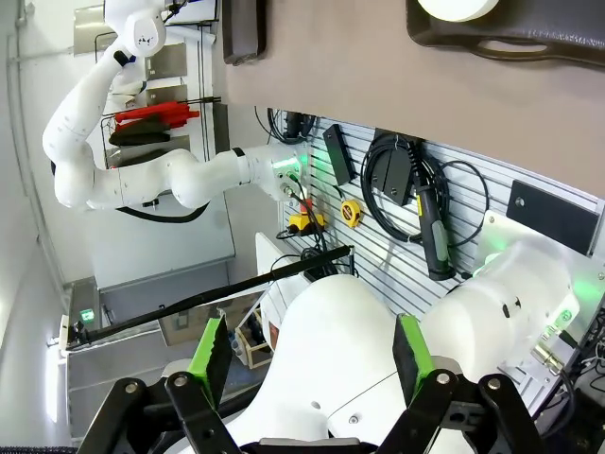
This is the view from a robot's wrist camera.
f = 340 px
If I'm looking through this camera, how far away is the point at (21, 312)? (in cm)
around 256.5 centimetres
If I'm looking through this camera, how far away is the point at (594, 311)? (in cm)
around 35.6 centimetres
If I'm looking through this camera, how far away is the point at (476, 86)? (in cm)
around 34.0 centimetres
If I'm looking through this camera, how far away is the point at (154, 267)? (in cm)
around 428.5 centimetres
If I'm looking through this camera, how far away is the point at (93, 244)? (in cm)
around 379.2 centimetres
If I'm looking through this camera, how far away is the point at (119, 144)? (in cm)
around 345.8 centimetres
